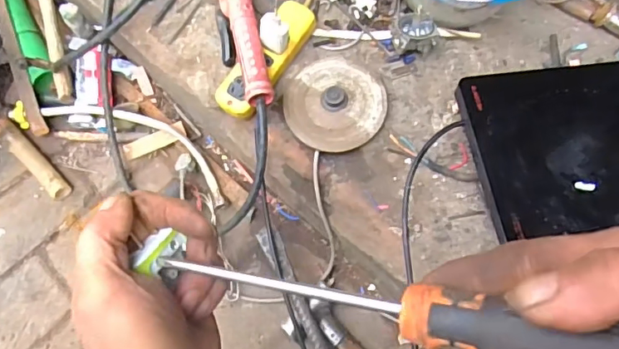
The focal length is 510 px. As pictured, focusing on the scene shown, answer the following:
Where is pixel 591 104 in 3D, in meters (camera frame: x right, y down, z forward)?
(0.360, -0.090, 0.636)

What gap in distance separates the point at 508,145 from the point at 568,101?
0.108m

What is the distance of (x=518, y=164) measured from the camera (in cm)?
60.8

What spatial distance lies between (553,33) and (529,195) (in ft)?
1.038

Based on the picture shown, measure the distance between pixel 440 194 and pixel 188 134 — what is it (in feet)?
1.493

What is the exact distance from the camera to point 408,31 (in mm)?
727

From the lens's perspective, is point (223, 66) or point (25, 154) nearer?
point (223, 66)

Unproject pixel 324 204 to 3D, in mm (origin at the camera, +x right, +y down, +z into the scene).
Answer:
(22, 43, 736)

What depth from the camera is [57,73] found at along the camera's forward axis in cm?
89.4

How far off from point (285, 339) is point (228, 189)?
0.258m

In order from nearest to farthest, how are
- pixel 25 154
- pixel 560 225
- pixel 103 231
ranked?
pixel 103 231, pixel 560 225, pixel 25 154

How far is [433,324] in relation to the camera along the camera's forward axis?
0.656 ft

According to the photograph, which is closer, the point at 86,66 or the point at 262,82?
the point at 262,82

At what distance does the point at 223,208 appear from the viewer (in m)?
0.850

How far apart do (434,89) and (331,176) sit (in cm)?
20.2

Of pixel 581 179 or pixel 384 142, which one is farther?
pixel 384 142

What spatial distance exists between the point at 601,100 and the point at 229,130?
0.527 m

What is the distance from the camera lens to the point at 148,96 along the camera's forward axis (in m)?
0.938

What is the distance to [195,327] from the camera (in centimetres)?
30.6

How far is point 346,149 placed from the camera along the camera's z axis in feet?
2.337

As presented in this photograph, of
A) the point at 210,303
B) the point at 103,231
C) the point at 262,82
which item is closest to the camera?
the point at 103,231

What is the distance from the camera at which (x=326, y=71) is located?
2.435ft

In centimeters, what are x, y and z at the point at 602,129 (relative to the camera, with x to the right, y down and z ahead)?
(36.7, -5.7, 62.4)
